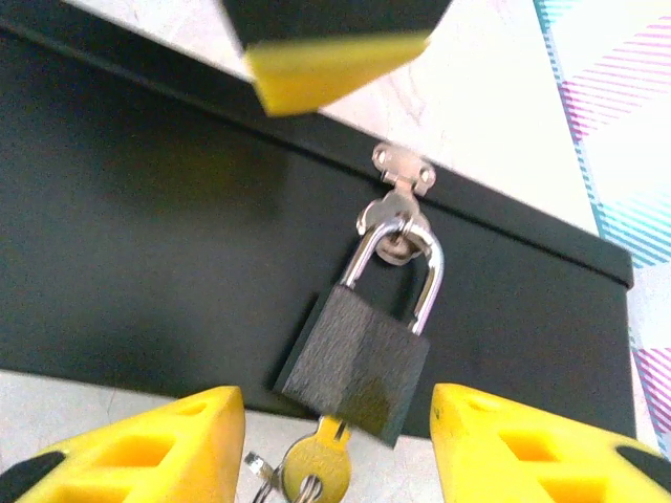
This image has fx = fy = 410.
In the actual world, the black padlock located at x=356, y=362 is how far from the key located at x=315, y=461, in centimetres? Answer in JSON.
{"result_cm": 2.6}

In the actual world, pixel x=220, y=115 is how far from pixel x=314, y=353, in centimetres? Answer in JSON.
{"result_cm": 7.4}

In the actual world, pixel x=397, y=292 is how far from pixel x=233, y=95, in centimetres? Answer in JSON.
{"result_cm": 7.9}

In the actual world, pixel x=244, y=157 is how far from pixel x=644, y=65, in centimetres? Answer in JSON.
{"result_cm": 53.8}

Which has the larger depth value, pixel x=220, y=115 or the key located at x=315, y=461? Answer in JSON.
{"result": "pixel x=220, y=115"}

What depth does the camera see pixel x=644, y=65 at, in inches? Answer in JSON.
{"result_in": 18.1}

